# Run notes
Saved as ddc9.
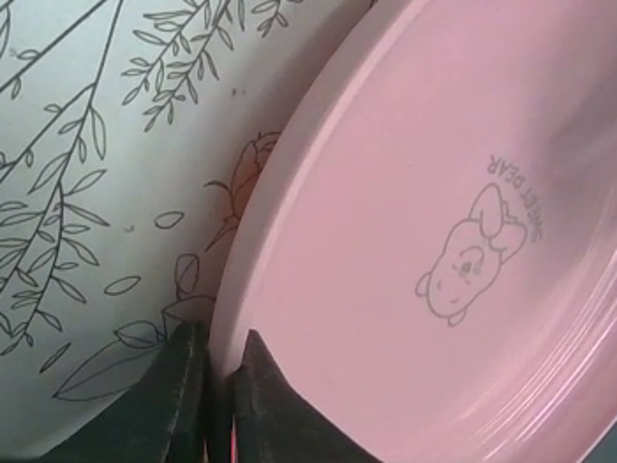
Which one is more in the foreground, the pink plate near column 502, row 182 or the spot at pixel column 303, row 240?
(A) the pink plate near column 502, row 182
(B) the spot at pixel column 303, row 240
B
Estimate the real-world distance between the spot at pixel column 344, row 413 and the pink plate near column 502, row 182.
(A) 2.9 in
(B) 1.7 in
A
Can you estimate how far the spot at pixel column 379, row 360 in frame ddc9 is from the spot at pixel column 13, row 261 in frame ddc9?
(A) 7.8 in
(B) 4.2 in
B
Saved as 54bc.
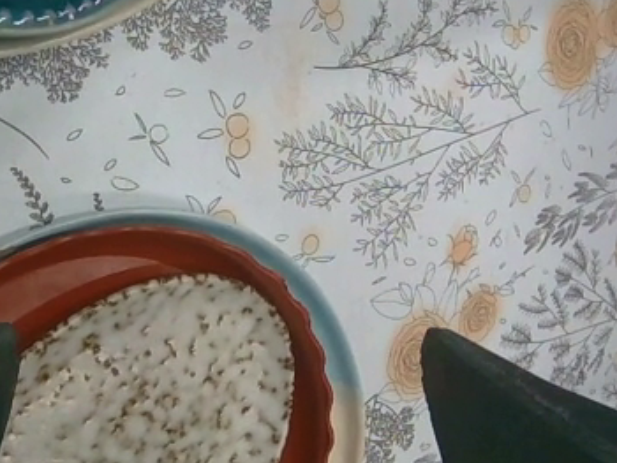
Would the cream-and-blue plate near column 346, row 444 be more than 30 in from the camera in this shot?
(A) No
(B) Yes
A
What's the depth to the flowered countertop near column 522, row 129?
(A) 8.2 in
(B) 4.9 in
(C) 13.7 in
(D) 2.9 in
C
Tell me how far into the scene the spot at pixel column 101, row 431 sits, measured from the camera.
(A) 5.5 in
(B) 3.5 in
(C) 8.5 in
C
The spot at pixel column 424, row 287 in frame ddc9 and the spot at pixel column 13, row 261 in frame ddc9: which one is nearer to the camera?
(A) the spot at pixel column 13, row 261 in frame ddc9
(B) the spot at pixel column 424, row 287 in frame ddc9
A
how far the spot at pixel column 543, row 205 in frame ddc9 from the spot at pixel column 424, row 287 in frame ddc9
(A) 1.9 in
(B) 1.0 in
A
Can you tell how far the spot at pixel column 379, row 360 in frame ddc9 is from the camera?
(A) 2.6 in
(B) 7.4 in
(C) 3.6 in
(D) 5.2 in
B
